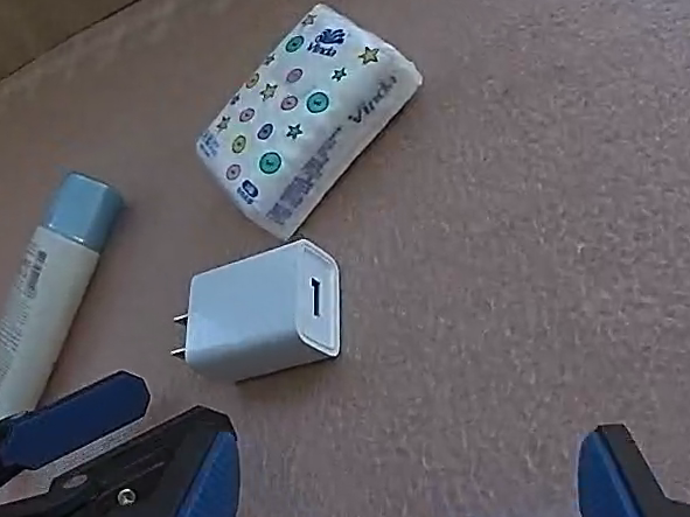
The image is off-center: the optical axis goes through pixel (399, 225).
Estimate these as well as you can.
Question: quick one: x, y, z of the white charger from the camera in inches? axes x right, y forward, z up.
Answer: (-1.6, 8.3, -0.9)

Question: Assuming the axes x right, y forward, z up, what is the location of the patterned tissue pack in inches relative to the camera?
Answer: (-1.2, 9.2, 1.8)

